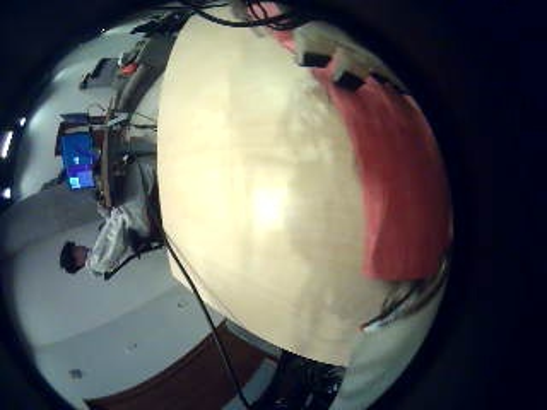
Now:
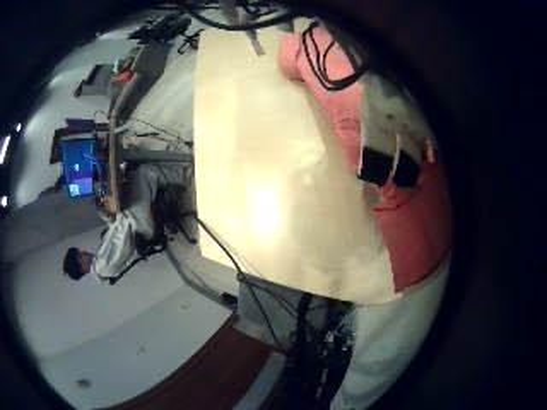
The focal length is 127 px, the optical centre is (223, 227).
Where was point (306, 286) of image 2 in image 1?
[295, 350]
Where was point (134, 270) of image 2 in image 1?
[132, 265]
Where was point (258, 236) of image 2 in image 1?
[232, 277]
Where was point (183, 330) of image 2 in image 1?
[177, 329]
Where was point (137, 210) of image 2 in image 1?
[132, 206]
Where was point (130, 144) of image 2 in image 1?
[133, 137]
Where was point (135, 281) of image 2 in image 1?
[133, 275]
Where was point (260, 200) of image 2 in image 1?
[235, 222]
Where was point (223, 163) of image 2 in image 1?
[184, 155]
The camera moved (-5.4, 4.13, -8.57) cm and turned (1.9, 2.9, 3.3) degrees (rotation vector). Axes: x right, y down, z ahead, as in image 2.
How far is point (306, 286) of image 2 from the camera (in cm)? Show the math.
Same point in image 1: (295, 350)
Lens distortion: too large to triangulate
Estimated depth ≈ 18.1 cm
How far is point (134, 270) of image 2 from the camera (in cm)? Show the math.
Same point in image 1: (132, 265)
Lens distortion: too large to triangulate
Estimated depth ≈ 148.5 cm
